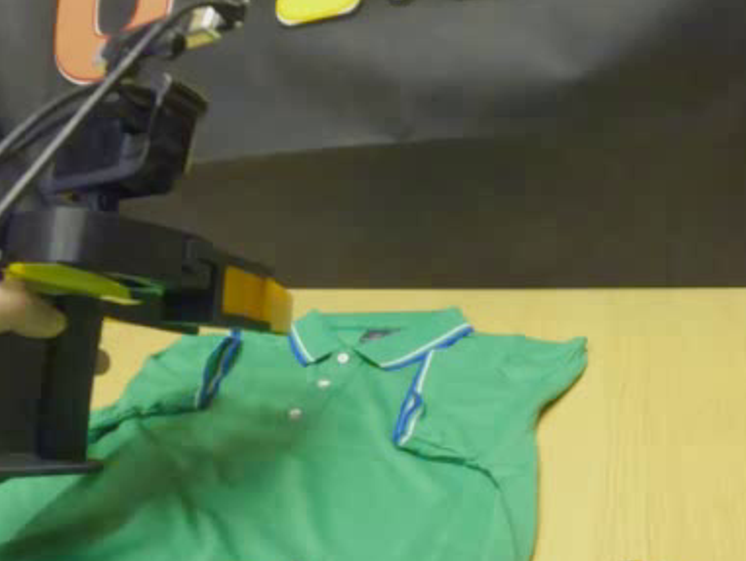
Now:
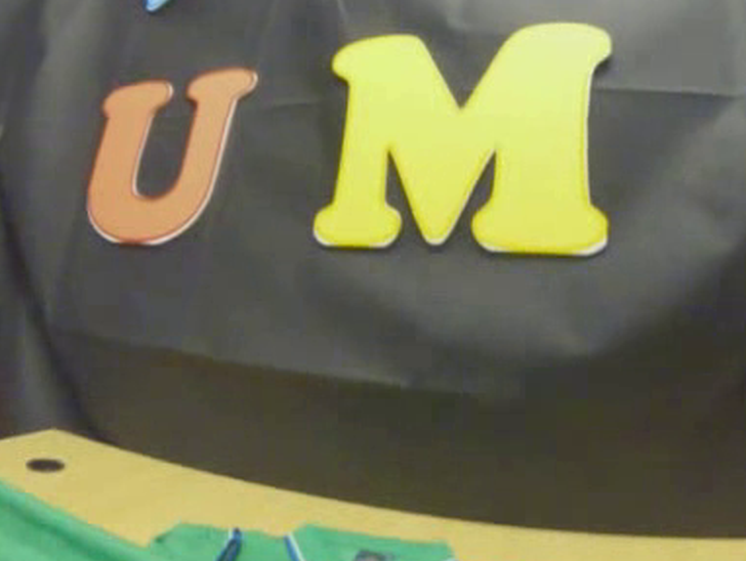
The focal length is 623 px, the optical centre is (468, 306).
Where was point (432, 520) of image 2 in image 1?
[445, 292]
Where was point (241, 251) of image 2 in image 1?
[208, 54]
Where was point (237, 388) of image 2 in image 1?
[226, 192]
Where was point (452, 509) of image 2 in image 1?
[465, 279]
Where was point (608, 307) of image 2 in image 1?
[593, 29]
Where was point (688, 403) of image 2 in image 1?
[700, 132]
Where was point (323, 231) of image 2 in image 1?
[286, 12]
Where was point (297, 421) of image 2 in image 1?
[291, 212]
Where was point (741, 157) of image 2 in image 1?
out of view
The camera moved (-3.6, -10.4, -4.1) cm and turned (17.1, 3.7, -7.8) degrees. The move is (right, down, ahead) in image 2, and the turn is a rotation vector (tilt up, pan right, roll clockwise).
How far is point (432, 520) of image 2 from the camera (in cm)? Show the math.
In image 1: (445, 292)
Lens distortion: too large to triangulate
Depth by eye ≈ 68.3 cm
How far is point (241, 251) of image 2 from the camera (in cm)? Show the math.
In image 1: (208, 54)
Lens distortion: too large to triangulate
Depth by eye ≈ 75.6 cm
